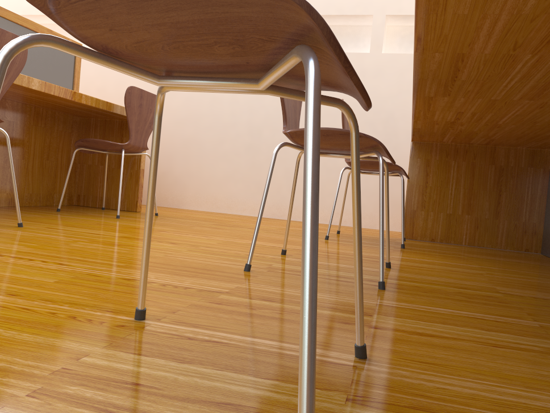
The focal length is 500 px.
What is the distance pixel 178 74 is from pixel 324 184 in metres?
3.02

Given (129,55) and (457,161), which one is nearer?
(129,55)

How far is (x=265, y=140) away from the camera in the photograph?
145 inches

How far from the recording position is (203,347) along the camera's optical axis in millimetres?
716

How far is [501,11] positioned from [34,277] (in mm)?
1027

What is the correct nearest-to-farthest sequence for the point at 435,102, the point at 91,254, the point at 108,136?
the point at 91,254 → the point at 435,102 → the point at 108,136

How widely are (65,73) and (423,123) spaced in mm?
2184

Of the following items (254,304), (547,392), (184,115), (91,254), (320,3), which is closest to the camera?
(547,392)

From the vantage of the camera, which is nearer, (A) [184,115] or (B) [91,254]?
(B) [91,254]

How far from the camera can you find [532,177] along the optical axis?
8.84 ft

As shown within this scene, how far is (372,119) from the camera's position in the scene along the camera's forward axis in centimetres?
348

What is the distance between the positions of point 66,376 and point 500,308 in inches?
38.0

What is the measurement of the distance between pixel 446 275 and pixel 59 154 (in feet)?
7.85

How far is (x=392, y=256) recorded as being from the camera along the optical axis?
78.8 inches

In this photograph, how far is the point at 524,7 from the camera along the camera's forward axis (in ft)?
2.65

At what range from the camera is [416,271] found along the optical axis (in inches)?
65.0

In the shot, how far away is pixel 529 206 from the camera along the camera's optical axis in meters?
2.70

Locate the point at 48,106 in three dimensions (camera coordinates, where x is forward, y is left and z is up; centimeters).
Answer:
(273, 122, 54)

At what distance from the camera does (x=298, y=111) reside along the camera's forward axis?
161 centimetres

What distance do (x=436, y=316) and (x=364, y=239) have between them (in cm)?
159

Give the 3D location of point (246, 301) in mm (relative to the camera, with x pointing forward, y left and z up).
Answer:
(1019, 57, -191)

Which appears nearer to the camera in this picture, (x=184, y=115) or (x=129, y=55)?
(x=129, y=55)

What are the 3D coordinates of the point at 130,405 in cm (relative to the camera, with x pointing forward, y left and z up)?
(52, 15, -20)
